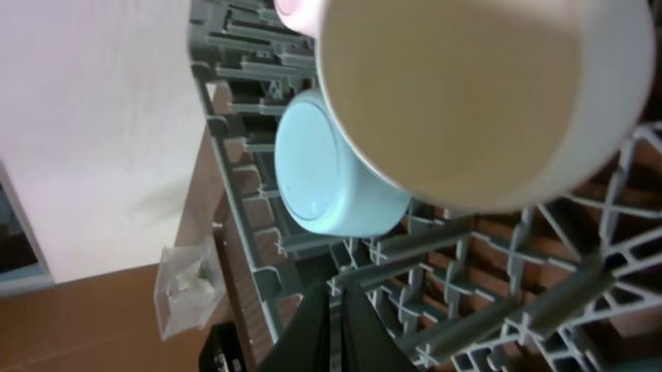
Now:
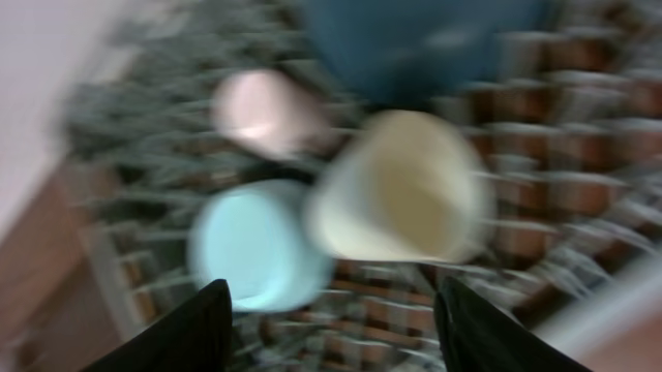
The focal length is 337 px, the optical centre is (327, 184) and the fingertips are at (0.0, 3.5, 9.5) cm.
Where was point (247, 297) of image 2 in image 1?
[312, 219]
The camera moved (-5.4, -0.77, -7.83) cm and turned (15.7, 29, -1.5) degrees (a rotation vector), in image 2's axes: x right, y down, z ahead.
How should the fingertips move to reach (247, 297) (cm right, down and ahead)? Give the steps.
Same point in image 1: (312, 219)
Lens distortion: small
Corrected for the turn = (312, 219) rotated by (-15.7, -29, 1.5) degrees = (107, 333)
Disparity in x = 107 - 247 = -140 px
Pixels from centre = 107 - 327 = -220 px
Depth = (focal length · move right - pixels from centre · move ahead) / disparity = (337 · (-5.4) - (-220) · (-7.83)) / (-140) = (-1819.8 - 1722.6) / (-140) = -3542.4 / (-140) = 25.3 cm
Right of the camera = (x - centre x) · depth / focal length = (247 - 327) · 25.3 / 337 = -6.0 cm
Down from the camera = (y - centre y) · depth / focal length = (297 - 184) · 25.3 / 337 = 8.5 cm
From the fingertips = (right, down, depth) - fingertips = (-6.0, 8.5, 25.3) - (0.0, 3.5, 9.5) = (-6.0, 5.0, 15.8) cm
Between the fingers? no
